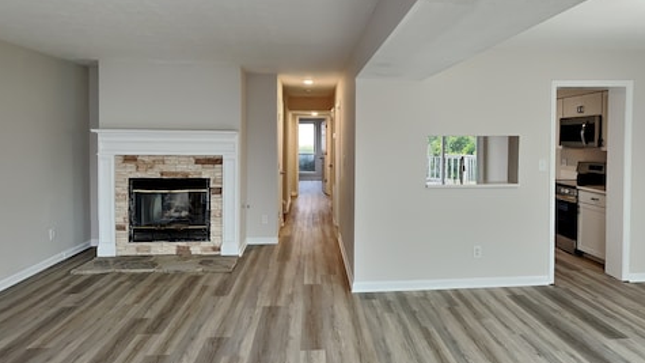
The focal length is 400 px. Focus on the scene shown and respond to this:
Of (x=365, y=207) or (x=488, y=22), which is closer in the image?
(x=488, y=22)

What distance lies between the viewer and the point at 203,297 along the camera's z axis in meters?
3.88

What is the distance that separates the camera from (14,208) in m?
4.21

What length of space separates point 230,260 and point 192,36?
263cm

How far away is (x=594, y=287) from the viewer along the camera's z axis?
3995 millimetres

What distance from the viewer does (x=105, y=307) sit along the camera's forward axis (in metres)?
3.65

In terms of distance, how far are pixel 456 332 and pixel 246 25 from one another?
2.88m

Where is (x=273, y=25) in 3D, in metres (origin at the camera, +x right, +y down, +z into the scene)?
(-0.38, -1.22, 3.12)

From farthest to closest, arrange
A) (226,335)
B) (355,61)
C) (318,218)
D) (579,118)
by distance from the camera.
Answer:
(318,218), (579,118), (355,61), (226,335)

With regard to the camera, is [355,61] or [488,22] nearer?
[488,22]

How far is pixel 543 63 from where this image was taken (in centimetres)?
394

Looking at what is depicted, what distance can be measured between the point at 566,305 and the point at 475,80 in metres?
2.24

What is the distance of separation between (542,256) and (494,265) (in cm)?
51

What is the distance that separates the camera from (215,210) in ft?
16.9

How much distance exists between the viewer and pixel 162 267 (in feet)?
15.4

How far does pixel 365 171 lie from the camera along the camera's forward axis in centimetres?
399

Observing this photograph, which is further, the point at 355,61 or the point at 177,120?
the point at 177,120

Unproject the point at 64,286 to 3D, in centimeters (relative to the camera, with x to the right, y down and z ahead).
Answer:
(-253, 102, 418)

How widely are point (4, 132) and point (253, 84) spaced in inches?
112

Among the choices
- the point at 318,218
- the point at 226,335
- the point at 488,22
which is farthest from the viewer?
the point at 318,218

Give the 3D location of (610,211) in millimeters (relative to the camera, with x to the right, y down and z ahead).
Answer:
(3127, 321, 4252)

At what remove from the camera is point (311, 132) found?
569 inches

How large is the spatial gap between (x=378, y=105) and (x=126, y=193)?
3244 millimetres
